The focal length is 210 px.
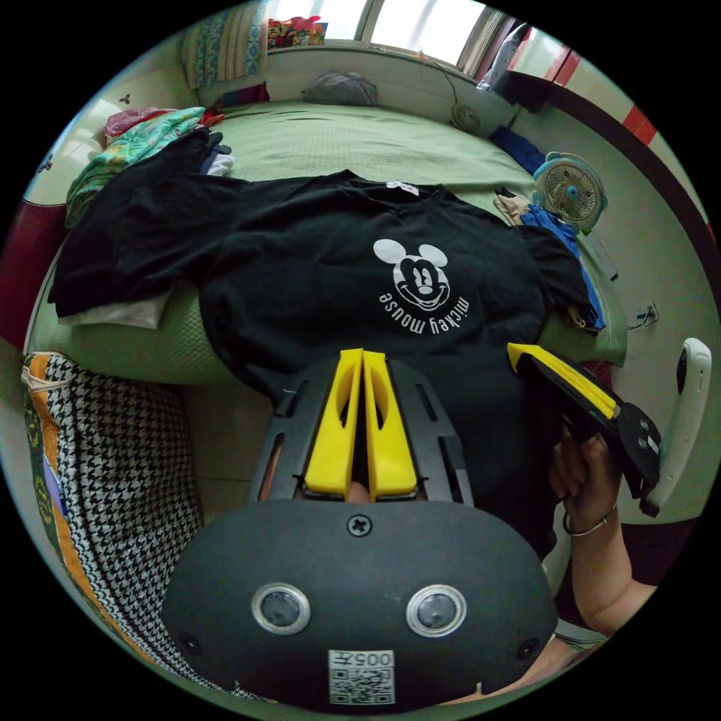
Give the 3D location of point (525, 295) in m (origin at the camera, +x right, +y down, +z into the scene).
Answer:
(0.282, -0.122, 0.295)

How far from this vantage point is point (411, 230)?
0.953 feet

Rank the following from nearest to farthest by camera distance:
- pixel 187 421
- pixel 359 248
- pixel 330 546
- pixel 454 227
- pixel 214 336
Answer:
pixel 330 546 → pixel 214 336 → pixel 359 248 → pixel 454 227 → pixel 187 421

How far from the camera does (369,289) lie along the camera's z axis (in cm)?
25.4

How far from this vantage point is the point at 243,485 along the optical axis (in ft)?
1.75

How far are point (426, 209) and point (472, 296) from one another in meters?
0.19

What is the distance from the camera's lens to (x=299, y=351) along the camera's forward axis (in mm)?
234

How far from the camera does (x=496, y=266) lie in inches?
11.82

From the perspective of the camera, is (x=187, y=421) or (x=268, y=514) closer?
(x=268, y=514)

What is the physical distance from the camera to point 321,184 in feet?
0.91

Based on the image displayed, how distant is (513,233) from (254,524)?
56.8 centimetres

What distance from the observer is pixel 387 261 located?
0.26 m

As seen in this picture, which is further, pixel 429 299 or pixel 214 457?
pixel 214 457

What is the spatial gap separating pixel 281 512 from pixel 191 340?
0.897 ft

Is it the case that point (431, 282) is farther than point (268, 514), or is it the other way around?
point (431, 282)

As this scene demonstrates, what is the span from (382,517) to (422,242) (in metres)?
0.34

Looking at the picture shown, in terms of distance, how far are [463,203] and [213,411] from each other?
0.88m

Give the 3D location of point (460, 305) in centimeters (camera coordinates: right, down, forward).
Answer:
(13.3, -8.3, 26.9)

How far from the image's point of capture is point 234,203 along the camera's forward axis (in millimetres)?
229

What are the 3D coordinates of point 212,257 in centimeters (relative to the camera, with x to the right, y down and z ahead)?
(-20.3, -14.2, 21.3)

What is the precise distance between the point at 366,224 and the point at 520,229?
362 mm

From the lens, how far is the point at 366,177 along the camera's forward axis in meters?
0.31

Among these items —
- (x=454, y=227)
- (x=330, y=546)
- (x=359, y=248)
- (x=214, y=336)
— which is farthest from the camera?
(x=454, y=227)
